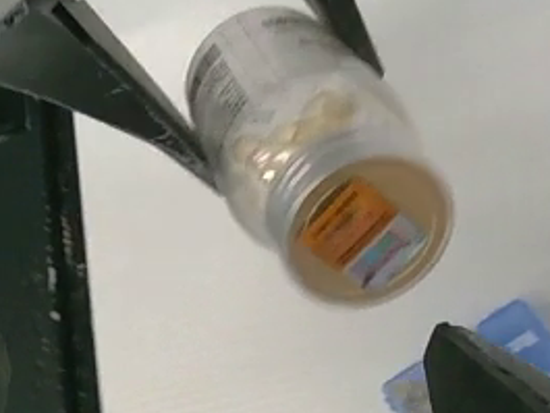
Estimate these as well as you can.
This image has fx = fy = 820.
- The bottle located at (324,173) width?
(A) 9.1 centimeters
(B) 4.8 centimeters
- B
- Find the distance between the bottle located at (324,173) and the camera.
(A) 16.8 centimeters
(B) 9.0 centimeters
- A
